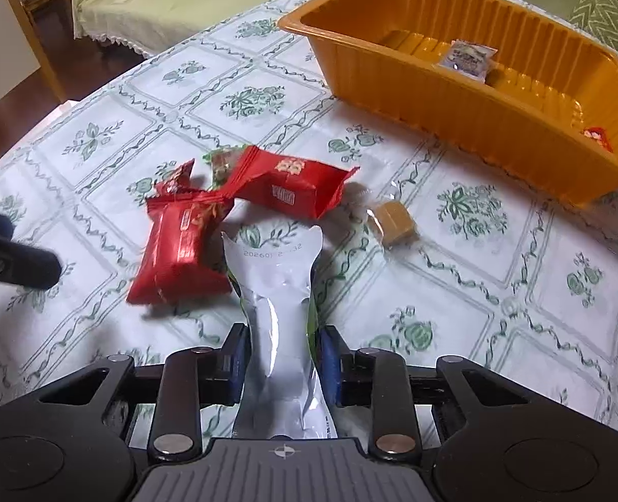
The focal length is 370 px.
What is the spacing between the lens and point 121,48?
1854mm

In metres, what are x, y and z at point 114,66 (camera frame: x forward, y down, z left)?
(1.786, -1.065, 1.103)

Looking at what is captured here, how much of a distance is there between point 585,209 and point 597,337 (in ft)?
0.325

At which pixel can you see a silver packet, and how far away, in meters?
(279, 299), 0.140 meters

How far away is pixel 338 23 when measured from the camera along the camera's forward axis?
26.7 centimetres

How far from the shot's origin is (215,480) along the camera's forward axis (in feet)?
0.158

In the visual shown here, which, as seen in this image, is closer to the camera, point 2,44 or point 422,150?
point 422,150

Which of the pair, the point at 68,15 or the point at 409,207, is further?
the point at 68,15

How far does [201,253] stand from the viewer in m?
0.171

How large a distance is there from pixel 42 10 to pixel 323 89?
344.4 centimetres

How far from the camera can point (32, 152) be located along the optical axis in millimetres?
241

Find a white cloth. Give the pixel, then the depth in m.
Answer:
[462,289], 0.189 m

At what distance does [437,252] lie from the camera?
0.201 m

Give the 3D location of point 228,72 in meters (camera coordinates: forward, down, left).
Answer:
(0.297, -0.154, 0.068)

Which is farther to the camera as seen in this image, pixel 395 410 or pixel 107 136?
pixel 107 136

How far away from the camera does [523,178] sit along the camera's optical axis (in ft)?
0.764

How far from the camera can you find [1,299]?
0.585ft

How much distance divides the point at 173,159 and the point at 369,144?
13.2 cm

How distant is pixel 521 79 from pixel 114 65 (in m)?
2.176
